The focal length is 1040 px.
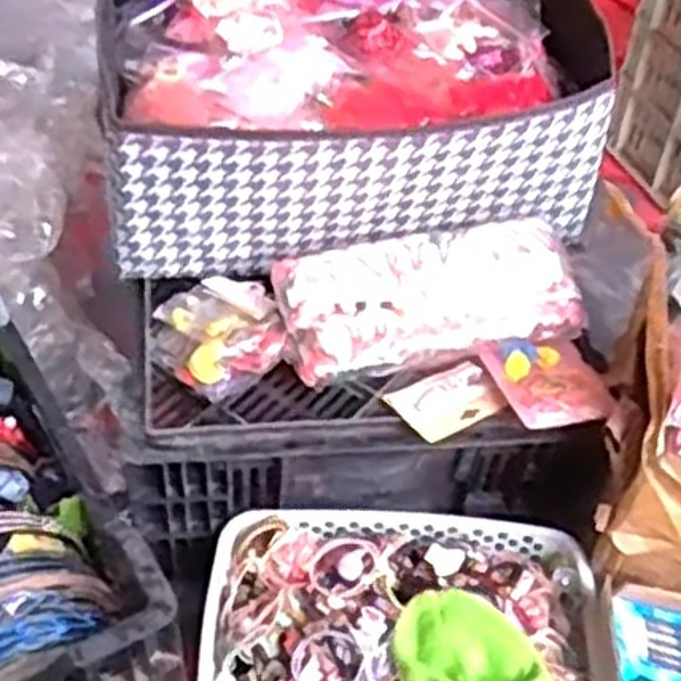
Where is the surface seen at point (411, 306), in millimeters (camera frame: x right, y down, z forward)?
(54, -26, 789)

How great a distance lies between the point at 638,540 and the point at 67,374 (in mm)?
586

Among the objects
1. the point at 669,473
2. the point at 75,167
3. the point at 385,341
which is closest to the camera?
the point at 669,473

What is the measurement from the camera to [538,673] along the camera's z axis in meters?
0.32

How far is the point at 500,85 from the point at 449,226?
12.1 cm

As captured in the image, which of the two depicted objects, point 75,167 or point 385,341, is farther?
point 75,167

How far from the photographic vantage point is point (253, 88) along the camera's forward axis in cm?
79.2

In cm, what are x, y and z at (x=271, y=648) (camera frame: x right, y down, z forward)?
(-5.1, 22.5, 75.7)

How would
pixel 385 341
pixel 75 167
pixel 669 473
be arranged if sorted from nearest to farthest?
pixel 669 473, pixel 385 341, pixel 75 167

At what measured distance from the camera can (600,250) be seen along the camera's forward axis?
4.081 ft

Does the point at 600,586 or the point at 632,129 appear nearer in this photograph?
the point at 600,586

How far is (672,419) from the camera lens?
2.298 feet

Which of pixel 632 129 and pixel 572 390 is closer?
pixel 572 390

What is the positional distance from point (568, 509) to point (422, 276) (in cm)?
22.5

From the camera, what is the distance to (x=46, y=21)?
1601 mm

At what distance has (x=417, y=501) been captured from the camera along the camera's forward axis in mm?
874

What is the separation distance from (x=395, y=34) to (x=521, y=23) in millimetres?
132

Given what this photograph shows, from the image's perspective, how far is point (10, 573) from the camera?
0.71m

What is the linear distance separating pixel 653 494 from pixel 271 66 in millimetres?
424

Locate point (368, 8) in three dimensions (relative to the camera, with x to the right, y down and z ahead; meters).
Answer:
(0.023, -0.280, 0.881)

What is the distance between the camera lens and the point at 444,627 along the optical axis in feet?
1.05

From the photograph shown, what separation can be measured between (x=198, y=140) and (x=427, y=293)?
205 millimetres

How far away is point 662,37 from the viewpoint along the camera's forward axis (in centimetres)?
119.4
